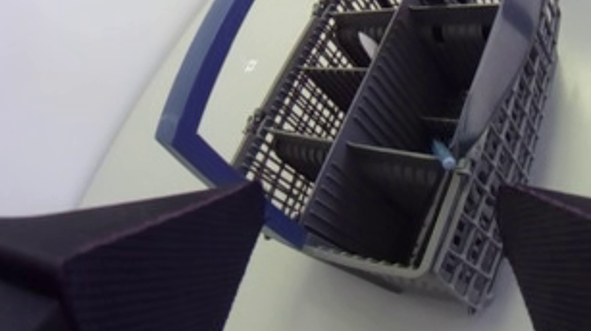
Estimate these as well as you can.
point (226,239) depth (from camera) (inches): 3.6
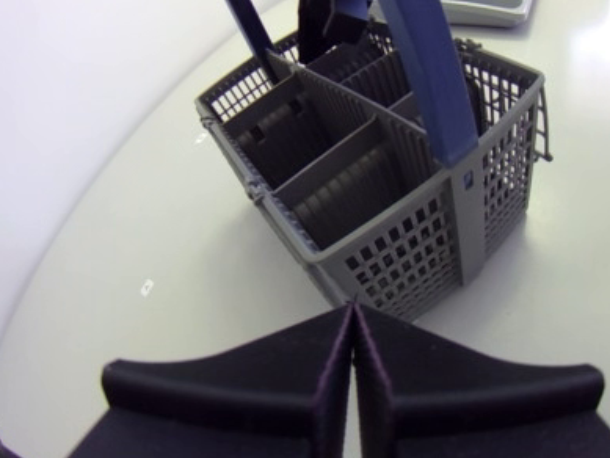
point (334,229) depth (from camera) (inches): 8.9
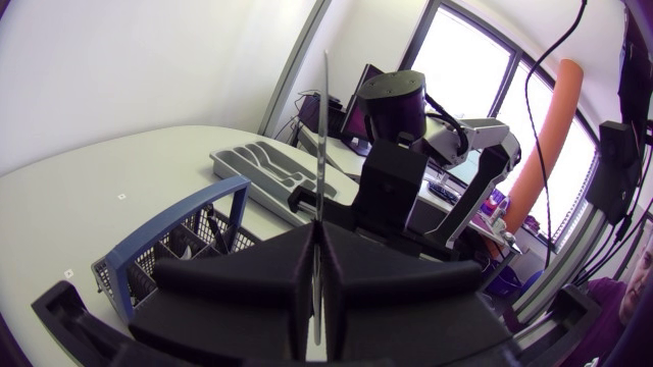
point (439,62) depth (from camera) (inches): 79.9
